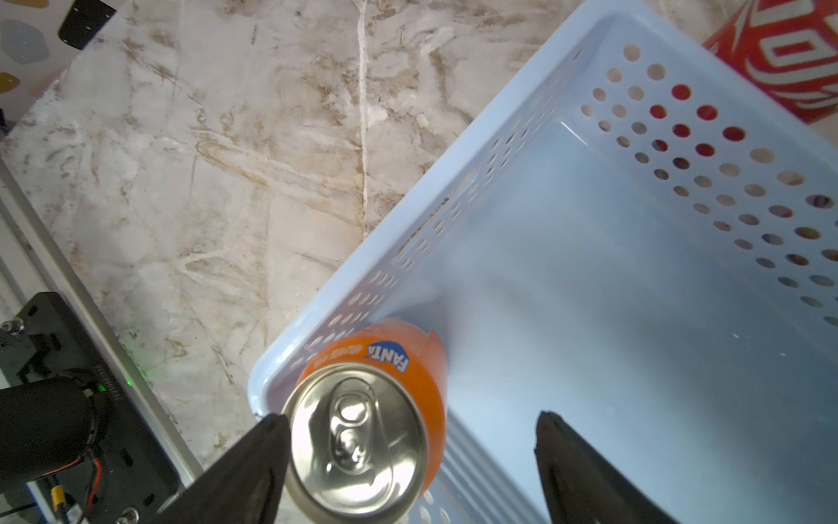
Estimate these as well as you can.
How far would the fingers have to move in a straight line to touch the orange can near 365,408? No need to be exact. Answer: 20 millimetres
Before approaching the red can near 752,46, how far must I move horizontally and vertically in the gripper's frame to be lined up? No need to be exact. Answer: right: 149 millimetres, up: 109 millimetres
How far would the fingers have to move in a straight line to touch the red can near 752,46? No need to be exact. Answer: 208 millimetres
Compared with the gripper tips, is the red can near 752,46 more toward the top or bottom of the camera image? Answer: top
